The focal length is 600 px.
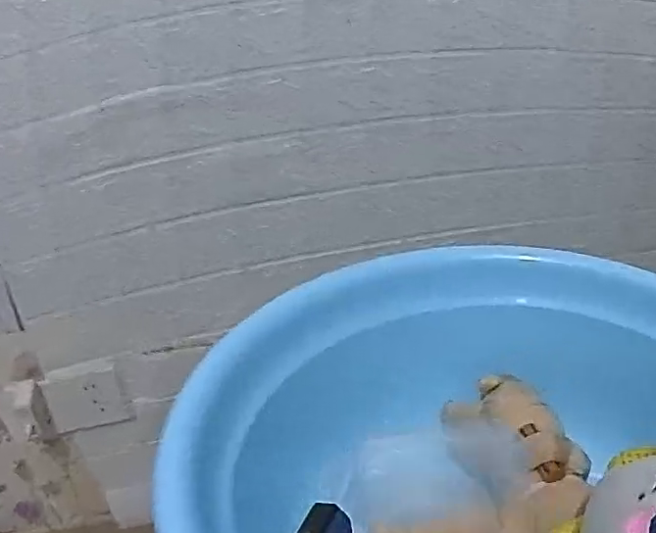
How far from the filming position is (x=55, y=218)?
64.2 centimetres

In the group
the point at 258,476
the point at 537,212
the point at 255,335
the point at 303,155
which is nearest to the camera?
the point at 258,476

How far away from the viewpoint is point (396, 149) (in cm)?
68.5

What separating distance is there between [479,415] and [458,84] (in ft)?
1.599

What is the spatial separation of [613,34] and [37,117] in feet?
2.203

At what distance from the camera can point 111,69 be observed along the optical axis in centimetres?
58.6

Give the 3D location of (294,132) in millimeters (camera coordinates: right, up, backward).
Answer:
(-41, 147, -656)

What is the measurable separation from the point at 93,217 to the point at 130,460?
0.365 metres

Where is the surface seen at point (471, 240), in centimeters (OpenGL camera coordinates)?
(18.2, 3.5, -75.9)

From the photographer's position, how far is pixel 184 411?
0.694 feet

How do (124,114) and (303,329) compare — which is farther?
(124,114)

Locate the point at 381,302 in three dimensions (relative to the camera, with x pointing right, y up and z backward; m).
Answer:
(0.026, -0.017, -0.290)

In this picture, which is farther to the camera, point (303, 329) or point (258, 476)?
point (303, 329)

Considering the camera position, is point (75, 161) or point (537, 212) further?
point (537, 212)

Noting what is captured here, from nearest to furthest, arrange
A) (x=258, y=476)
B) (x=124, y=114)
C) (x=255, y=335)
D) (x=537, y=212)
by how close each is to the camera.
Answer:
(x=258, y=476) < (x=255, y=335) < (x=124, y=114) < (x=537, y=212)

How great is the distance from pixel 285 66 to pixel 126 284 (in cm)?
30.6

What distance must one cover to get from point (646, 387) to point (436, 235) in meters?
0.498

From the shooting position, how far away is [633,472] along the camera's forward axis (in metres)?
0.171

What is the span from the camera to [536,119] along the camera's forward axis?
2.273ft

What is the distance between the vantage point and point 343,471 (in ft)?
0.869

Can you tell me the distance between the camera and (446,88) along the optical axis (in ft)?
2.163

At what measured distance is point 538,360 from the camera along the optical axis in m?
0.287

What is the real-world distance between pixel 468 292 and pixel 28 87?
0.530m
